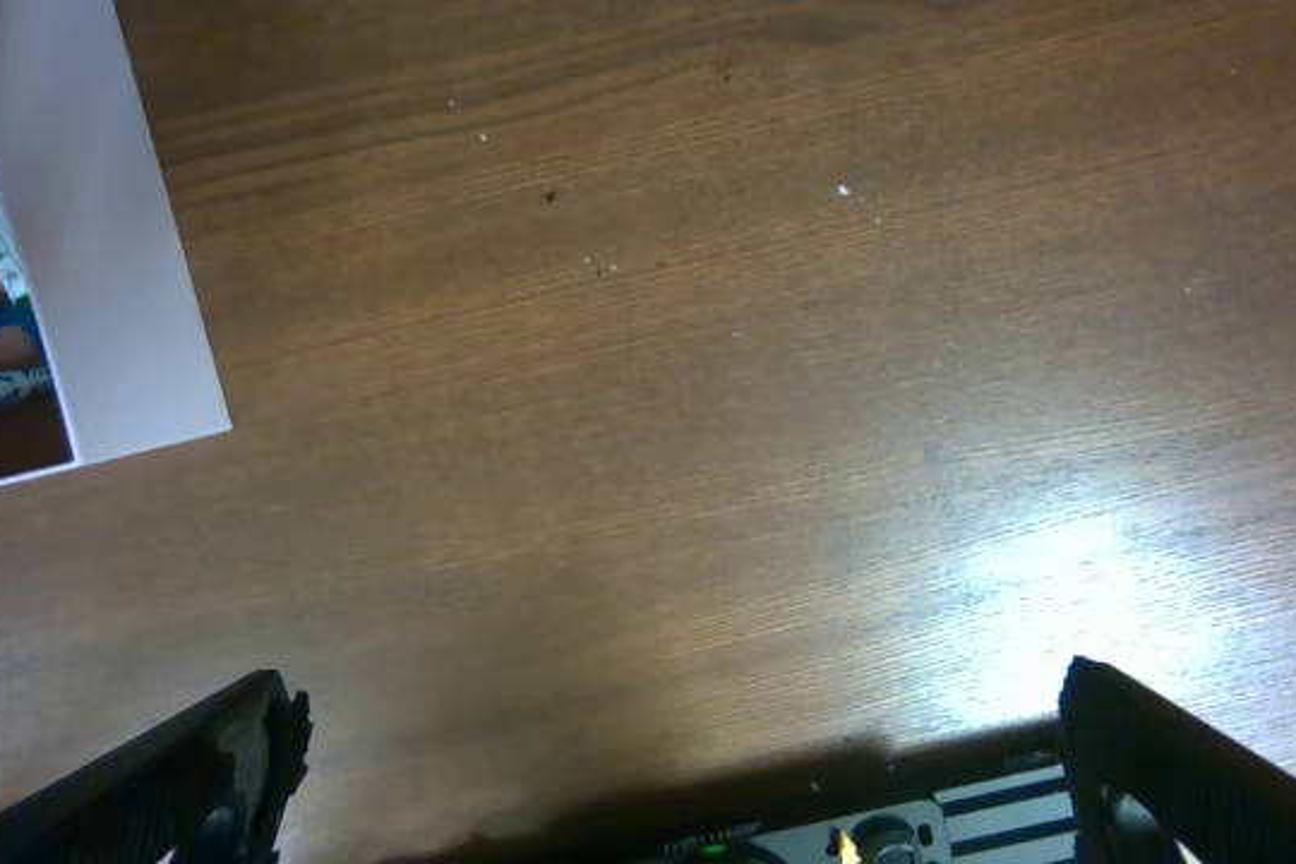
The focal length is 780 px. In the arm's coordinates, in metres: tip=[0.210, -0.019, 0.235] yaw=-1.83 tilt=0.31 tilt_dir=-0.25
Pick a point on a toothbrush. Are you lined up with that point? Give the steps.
Toothbrush: pixel (1, 387)
Going straight down, the gripper lands at: (652, 445)
Offset right in the image: about -0.287 m
Offset up in the image: about 0.023 m
Image right, in the arm's axes = (cos(yaw), sin(yaw)) = (cos(-1.83), sin(-1.83)) = (-0.256, -0.967)
Image up, in the arm's axes = (-sin(yaw), cos(yaw)) = (0.967, -0.256)
Move = offset right * image right + offset up * image up = -0.287 * (-0.256, -0.967) + 0.023 * (0.967, -0.256) = (0.096, 0.272) m
Target = tip + move = (0.210, -0.019) + (0.096, 0.272) = (0.306, 0.253) m
Length of the move = sqrt(0.096^2 + 0.272^2) = 0.288 m
Lined up (within 0.02 m)? 0.288 >= 0.02, so no
